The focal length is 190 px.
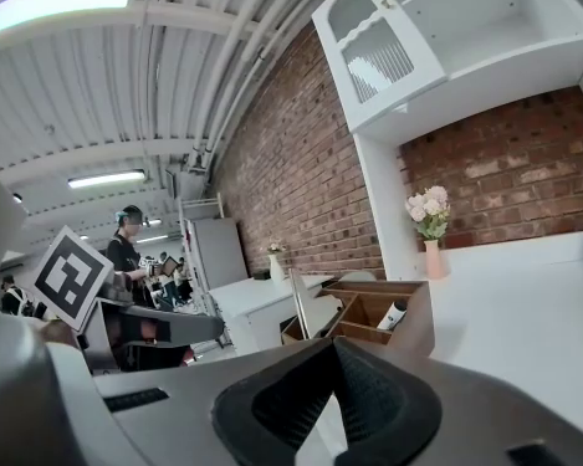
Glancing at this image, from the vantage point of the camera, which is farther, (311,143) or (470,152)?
(311,143)

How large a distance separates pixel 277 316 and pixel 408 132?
0.960 meters

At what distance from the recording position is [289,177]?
1.396m

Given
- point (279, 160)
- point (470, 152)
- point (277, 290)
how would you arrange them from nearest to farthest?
point (470, 152), point (277, 290), point (279, 160)

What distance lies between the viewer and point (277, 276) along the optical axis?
4.543ft

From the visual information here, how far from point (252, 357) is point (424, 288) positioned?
0.781ft

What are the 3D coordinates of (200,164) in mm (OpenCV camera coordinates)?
(-1520, -1121, 3015)

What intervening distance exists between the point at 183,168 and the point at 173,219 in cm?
238.0

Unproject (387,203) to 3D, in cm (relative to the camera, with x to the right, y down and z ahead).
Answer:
(29.2, -9.7, 52.8)

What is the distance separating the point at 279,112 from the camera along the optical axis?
1.404 m

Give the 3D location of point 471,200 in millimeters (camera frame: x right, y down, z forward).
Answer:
(613, -127, 463)

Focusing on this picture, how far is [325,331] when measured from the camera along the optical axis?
0.283 metres

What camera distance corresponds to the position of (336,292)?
1.059 ft

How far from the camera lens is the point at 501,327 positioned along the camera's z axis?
0.542ft

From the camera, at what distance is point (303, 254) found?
1381 millimetres

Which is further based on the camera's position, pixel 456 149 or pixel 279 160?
pixel 279 160

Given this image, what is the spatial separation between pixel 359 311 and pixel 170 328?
25.0 centimetres

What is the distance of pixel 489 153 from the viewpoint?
38.7 centimetres

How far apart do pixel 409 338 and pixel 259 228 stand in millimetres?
1887

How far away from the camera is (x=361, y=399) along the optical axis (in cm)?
6.6

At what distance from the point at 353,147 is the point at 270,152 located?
897 mm

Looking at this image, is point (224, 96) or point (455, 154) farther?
point (224, 96)

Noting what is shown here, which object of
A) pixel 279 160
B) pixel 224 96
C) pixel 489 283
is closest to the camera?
pixel 489 283
